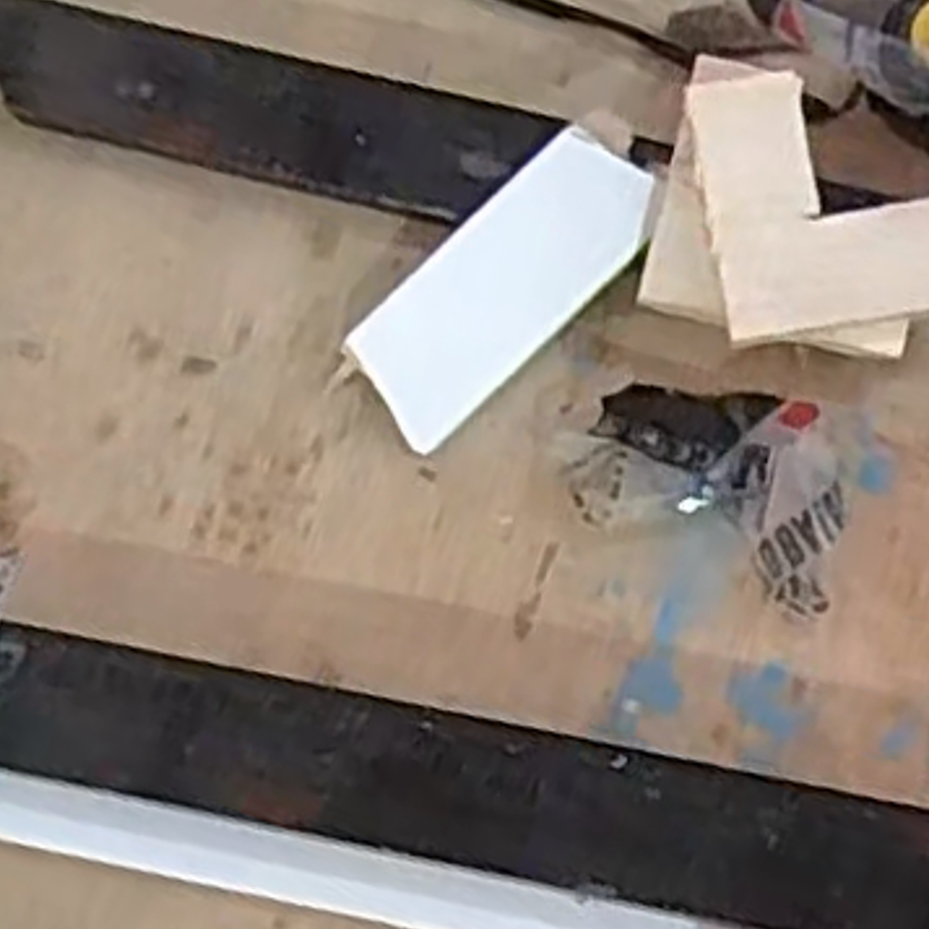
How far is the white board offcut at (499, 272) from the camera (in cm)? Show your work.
Edge pixels: (383, 406), (635, 163)
Actual span ≈ 12.1 cm
Span in the image = sqrt((635 - 383)^2 + (406 - 163)^2) = 350 px
Focal length ≈ 1570 px
Depth = focal length * actual span / span in the image = 1570 * 12.1 / 350 = 54.3 cm
